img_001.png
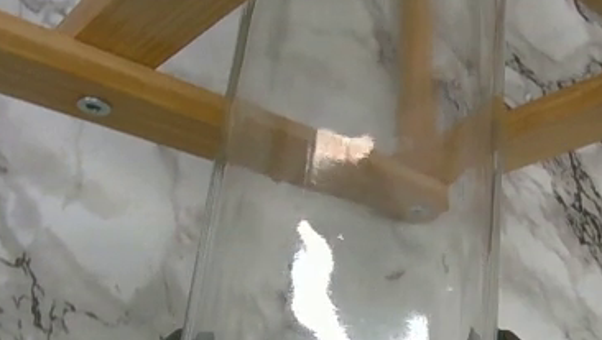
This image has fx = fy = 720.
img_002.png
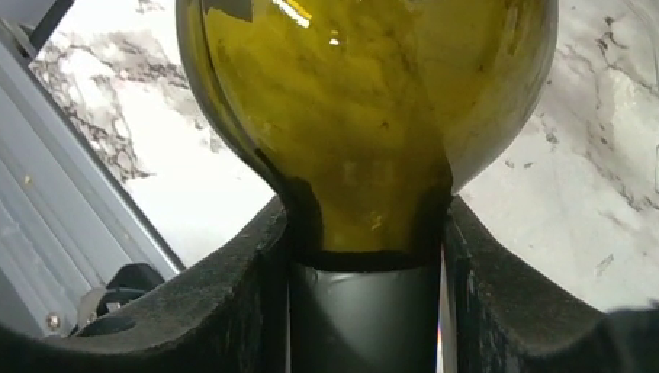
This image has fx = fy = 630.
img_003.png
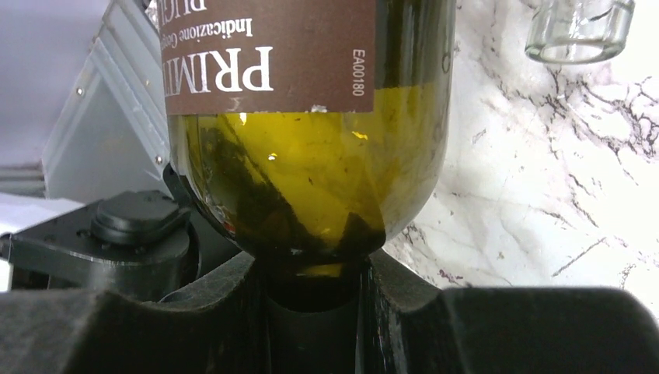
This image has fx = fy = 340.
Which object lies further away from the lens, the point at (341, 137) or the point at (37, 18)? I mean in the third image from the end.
point at (37, 18)

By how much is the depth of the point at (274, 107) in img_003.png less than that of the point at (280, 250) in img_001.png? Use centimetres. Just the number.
5.4

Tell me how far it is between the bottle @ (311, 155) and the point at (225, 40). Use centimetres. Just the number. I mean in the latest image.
2.9

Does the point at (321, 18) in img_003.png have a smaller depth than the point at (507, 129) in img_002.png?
yes

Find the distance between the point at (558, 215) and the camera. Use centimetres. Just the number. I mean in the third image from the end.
23.1

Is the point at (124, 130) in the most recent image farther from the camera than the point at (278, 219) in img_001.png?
yes

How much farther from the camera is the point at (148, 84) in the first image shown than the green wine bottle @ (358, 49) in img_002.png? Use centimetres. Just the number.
7.0

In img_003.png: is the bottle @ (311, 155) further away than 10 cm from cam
no

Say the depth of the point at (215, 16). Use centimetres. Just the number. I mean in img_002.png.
11.0

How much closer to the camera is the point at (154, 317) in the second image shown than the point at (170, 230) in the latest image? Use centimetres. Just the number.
9.8

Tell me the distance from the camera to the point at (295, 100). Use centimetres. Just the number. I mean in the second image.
10.7

